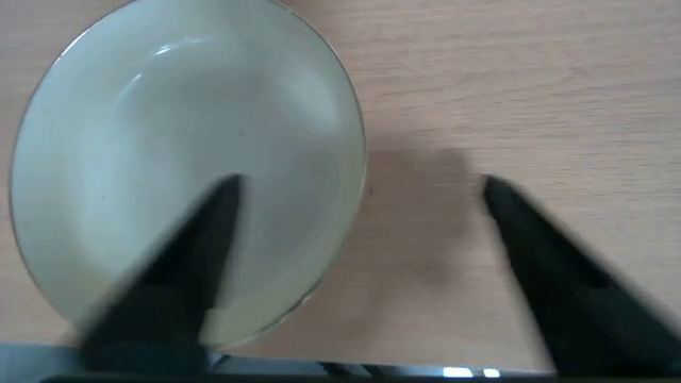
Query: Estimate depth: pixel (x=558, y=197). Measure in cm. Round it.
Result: around 13 centimeters
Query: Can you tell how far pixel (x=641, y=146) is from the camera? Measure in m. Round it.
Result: around 0.12 meters
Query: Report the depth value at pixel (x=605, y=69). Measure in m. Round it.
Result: around 0.13 meters
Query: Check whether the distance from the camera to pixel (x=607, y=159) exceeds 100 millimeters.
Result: yes
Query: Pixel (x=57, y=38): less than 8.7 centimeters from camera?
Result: no
